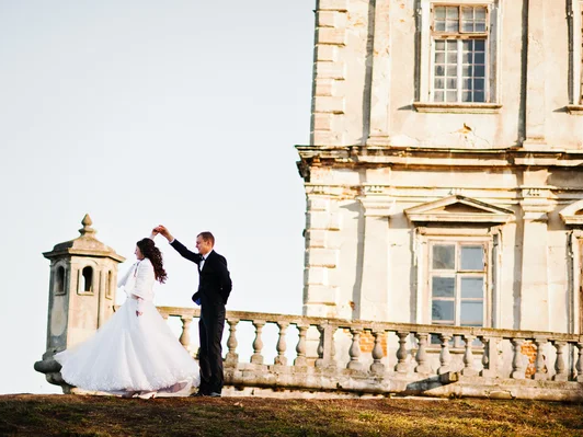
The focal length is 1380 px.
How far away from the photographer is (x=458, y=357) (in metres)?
23.6

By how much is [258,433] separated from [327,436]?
0.76m

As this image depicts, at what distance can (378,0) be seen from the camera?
25.7 m

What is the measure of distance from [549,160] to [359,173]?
3387mm

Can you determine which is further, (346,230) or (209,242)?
(346,230)

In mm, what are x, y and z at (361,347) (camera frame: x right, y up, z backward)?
(1194, -2219, -23710)

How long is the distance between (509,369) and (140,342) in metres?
8.86

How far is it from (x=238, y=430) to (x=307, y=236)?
9917mm

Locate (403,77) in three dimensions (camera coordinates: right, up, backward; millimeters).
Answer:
(2060, 2593, -25356)

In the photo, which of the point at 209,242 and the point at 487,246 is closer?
the point at 209,242

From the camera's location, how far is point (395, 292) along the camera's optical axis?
2451 centimetres

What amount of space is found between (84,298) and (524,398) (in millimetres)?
6646

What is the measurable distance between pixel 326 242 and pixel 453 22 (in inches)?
187

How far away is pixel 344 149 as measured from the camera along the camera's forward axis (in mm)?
24881

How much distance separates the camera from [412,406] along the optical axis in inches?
741

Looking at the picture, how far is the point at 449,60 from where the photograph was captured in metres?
25.4

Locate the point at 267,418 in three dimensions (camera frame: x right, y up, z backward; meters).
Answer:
(-0.27, -2.33, -16.08)

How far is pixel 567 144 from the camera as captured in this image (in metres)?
24.9

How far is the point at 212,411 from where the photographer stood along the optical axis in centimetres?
1615

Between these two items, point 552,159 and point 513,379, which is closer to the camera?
point 513,379

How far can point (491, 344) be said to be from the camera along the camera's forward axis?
21.2 m
